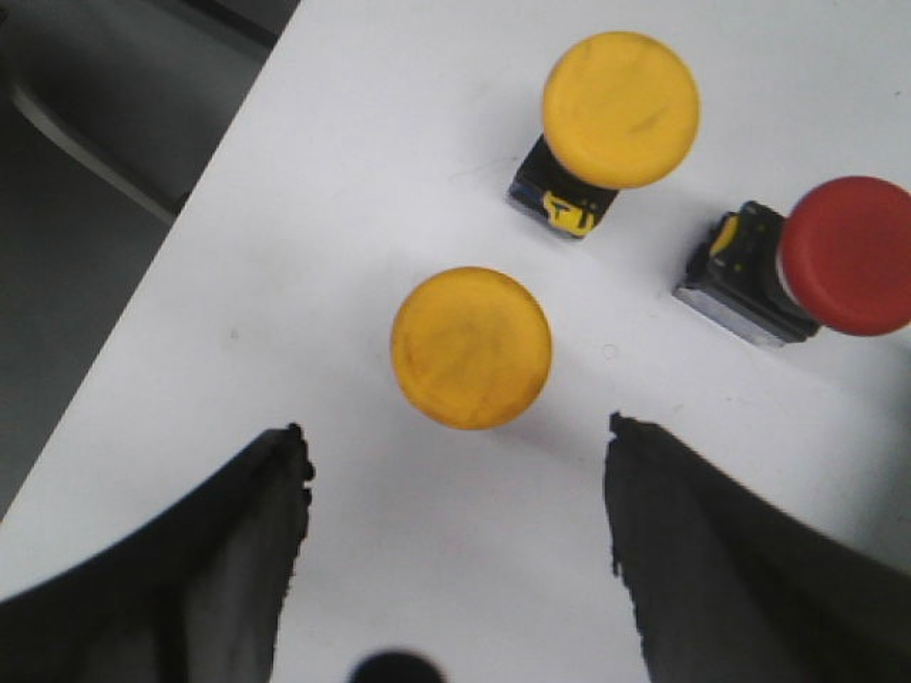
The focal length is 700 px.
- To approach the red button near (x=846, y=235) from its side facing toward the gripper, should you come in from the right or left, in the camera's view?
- left
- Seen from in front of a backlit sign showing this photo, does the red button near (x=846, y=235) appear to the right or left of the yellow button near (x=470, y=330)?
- right
